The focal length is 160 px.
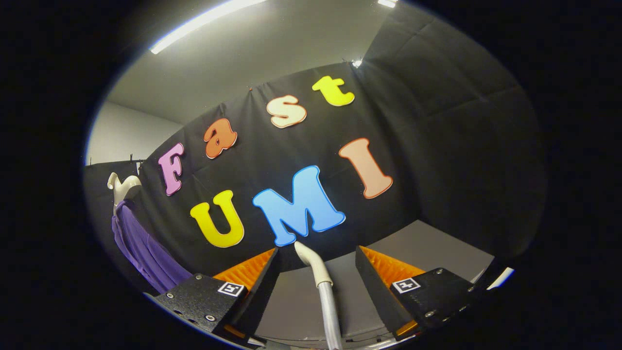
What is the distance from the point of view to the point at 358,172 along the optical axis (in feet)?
2.291

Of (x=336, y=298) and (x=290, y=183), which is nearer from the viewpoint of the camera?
(x=336, y=298)

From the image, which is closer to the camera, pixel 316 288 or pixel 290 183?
pixel 316 288

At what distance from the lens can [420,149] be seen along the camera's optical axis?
2.013 feet

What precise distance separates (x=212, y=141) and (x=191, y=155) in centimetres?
17.2

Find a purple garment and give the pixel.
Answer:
(146, 253)

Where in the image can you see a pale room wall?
[116, 135]

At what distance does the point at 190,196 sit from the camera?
69.2 centimetres

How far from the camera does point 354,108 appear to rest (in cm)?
74.6

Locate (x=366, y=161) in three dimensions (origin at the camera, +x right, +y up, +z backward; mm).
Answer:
(229, 106, -702)

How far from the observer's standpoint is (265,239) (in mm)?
667

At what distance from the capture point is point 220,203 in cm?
69.4

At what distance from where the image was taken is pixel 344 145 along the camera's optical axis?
2.354 feet

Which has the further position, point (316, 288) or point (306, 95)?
point (306, 95)

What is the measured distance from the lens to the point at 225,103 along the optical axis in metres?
0.792

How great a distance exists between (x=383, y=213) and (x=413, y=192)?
0.195m

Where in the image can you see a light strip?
[205,21]

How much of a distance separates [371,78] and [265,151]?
0.744 metres

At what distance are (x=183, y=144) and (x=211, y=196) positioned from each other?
453 mm

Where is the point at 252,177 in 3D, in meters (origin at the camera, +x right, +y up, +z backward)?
(-0.301, 0.022, -0.712)

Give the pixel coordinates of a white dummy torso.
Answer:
[122, 186]

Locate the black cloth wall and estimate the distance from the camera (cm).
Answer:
[438,160], 53.5 cm
